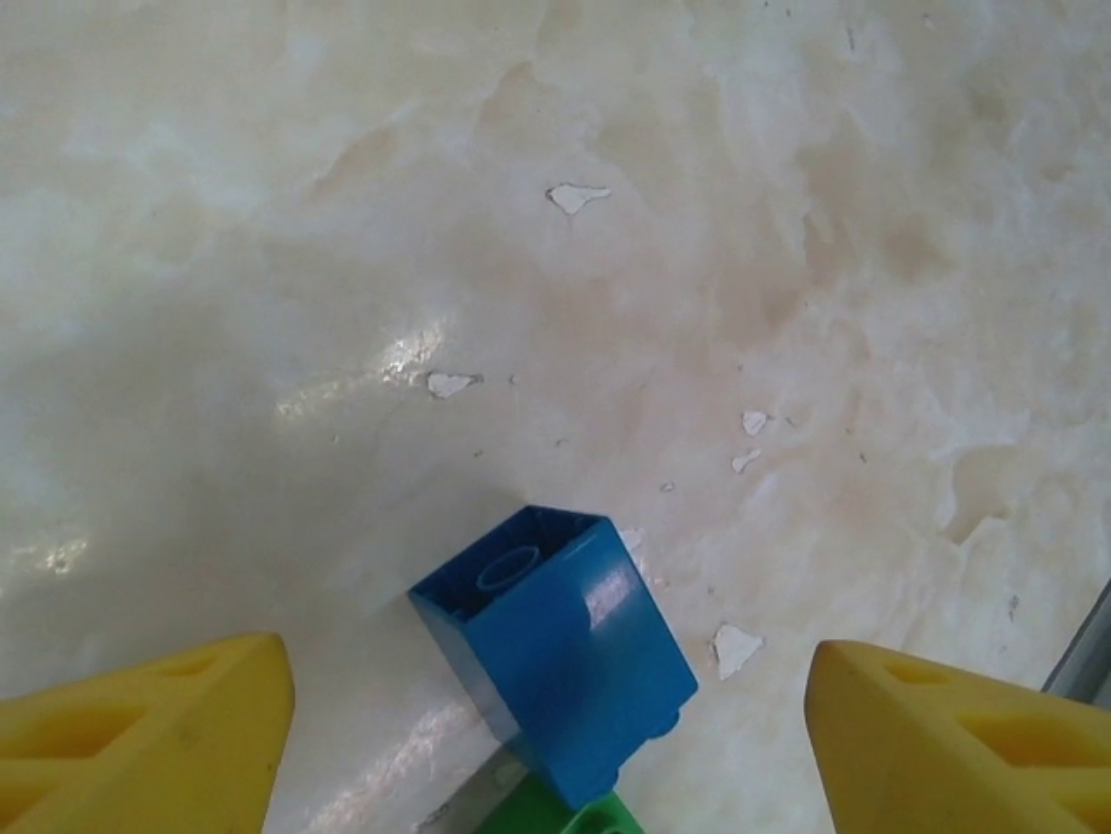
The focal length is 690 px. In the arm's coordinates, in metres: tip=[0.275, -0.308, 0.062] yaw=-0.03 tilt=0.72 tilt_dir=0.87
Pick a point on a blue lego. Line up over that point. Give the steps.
Blue lego: at (542, 615)
Going straight down, the gripper lands at: (493, 644)
Gap right in the picture ~ 0.008 m
Gap up in the picture ~ 0.004 m
Picture right, in the arm's axes = (cos(yaw), sin(yaw)) = (cos(-0.03), sin(-0.03)) = (1.000, -0.030)
Picture up, in the arm's axes = (-sin(yaw), cos(yaw)) = (0.030, 1.000)
Move = gap right * picture right + gap up * picture up = 0.008 * (1.000, -0.030) + 0.004 * (0.030, 1.000) = (0.008, 0.004) m
Target = tip + move = (0.275, -0.308) + (0.008, 0.004) = (0.283, -0.304) m
Distance to move = sqrt(0.008**2 + 0.004**2) = 0.009 m
Lined up before moving (within 0.02 m)? 0.009 < 0.02, so yes
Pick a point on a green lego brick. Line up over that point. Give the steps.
Green lego brick: at (530, 808)
Going straight down, the gripper lands at: (493, 644)
Gap right in the picture ~ 0.018 m
Gap up in the picture ~ -0.038 m
Picture right, in the arm's axes = (cos(yaw), sin(yaw)) = (cos(-0.03), sin(-0.03)) = (1.000, -0.030)
Picture up, in the arm's axes = (-sin(yaw), cos(yaw)) = (0.030, 1.000)
Move = gap right * picture right + gap up * picture up = 0.018 * (1.000, -0.030) + (-0.038) * (0.030, 1.000) = (0.017, -0.039) m
Target = tip + move = (0.275, -0.308) + (0.017, -0.039) = (0.292, -0.347) m
Distance to move = sqrt(0.017**2 + (-0.039)**2) = 0.043 m
Lined up before moving (within 0.02 m)? 0.043 >= 0.02, so no
